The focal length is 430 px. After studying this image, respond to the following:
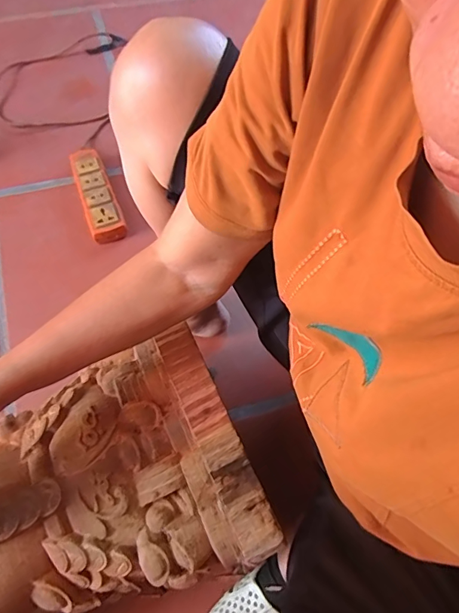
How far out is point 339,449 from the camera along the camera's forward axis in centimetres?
30.4

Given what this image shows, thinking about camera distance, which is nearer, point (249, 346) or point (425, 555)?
point (425, 555)

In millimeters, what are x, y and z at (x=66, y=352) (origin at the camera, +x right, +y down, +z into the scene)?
(-143, 41, 379)

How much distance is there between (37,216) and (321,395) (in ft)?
2.166

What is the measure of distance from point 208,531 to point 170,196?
0.323m

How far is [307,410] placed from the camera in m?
0.360

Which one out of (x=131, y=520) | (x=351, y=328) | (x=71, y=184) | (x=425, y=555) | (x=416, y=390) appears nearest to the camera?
(x=416, y=390)

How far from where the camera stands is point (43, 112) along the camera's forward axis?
90.1 centimetres

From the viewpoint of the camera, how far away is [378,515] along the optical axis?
0.325 m

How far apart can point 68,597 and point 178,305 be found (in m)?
0.318

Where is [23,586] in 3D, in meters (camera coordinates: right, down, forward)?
(-0.200, 0.271, 0.418)

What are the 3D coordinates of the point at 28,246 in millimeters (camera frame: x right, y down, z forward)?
(-350, -105, 752)

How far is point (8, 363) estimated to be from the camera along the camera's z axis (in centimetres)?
37.2

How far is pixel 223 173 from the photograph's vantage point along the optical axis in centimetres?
29.9

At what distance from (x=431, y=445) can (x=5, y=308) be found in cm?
66.8

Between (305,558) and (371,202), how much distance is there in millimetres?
315

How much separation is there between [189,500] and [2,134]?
81.4 centimetres

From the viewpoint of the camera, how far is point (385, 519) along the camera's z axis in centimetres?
32.2

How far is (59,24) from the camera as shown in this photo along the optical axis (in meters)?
1.013

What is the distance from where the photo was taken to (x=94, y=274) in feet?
2.492

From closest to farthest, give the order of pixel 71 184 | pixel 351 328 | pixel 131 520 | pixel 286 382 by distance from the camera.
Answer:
pixel 351 328 < pixel 131 520 < pixel 286 382 < pixel 71 184

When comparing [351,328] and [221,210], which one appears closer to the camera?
[351,328]

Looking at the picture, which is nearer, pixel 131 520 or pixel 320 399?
pixel 320 399
